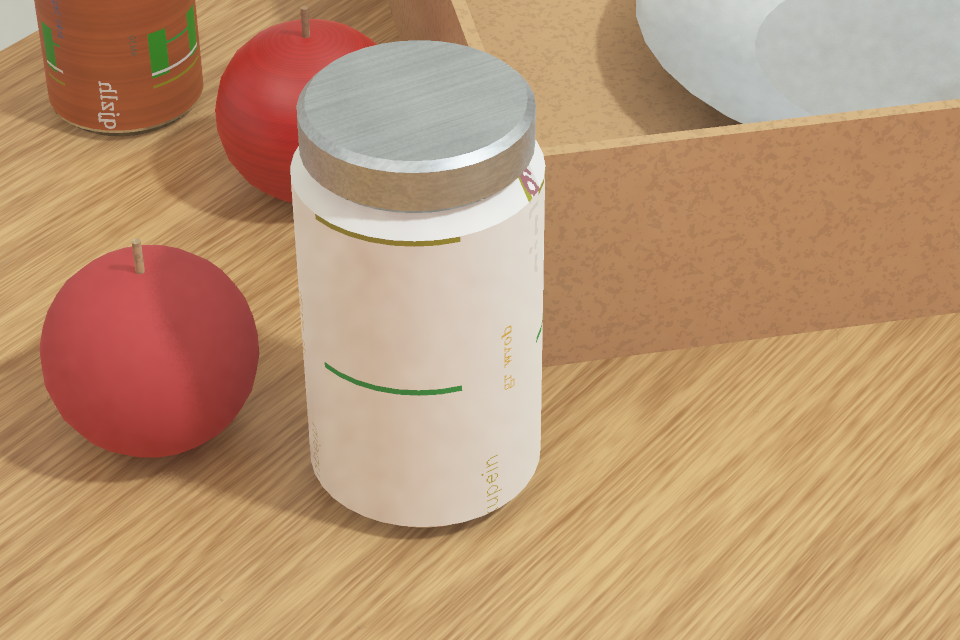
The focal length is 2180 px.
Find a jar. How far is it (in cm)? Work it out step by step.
Position in the image: (420, 280)
Endpoints: (418, 40), (418, 526)
Size in the image = 526 - 40 = 486 px
Real size ≈ 12.8 cm
Depth = focal length × real size / size in the image = 2180 × 12.8 / 486 = 57.4 cm
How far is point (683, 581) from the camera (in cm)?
57.2
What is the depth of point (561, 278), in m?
0.622
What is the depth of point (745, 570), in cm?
57.5
